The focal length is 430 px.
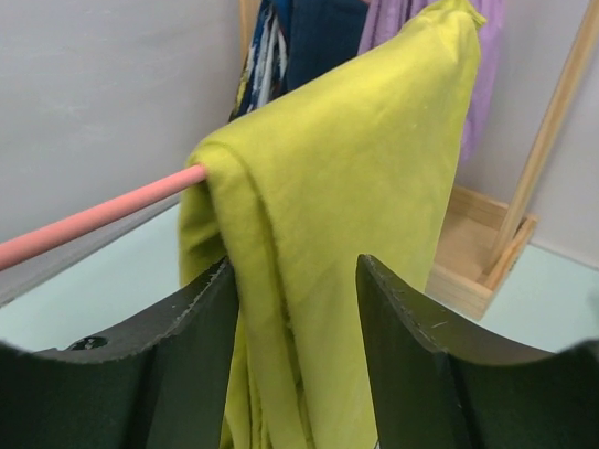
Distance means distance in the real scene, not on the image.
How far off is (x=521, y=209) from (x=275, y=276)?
1.816ft

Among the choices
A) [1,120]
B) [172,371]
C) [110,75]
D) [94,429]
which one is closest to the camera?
[94,429]

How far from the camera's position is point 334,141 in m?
0.162

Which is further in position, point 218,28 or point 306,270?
point 218,28

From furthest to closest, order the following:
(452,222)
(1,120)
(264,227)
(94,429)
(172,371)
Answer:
(452,222)
(1,120)
(264,227)
(172,371)
(94,429)

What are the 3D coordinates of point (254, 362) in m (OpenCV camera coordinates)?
(-0.016, 0.047, 0.150)

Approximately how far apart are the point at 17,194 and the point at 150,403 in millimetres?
682

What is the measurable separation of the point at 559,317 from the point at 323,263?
1.932 feet

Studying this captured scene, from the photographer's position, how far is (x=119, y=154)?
28.87 inches

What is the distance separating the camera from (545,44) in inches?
24.34

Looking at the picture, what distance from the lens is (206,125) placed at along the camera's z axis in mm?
871

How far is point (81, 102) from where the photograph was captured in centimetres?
64.3

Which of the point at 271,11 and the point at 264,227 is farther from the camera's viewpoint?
the point at 271,11

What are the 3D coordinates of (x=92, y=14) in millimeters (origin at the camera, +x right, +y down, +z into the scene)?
(-296, -299, 603)

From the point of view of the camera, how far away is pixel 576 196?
27.25 inches

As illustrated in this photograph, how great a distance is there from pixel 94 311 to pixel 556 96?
642 millimetres

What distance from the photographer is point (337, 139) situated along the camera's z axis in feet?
0.536

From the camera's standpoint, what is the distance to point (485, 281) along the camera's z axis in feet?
1.957

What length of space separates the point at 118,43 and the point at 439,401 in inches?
28.63

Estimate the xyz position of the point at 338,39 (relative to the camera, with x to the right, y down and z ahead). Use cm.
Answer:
(5.5, -26.4, 60.7)

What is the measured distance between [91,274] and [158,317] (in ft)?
2.015

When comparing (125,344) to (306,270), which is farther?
(306,270)

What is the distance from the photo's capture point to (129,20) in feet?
2.139
